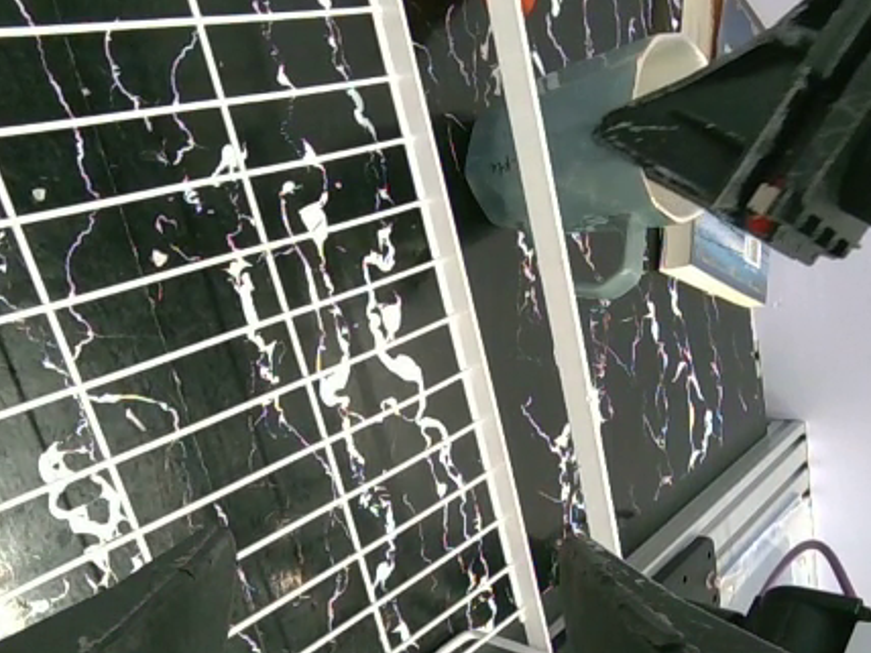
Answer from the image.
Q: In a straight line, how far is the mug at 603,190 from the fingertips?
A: roughly 0.261 meters
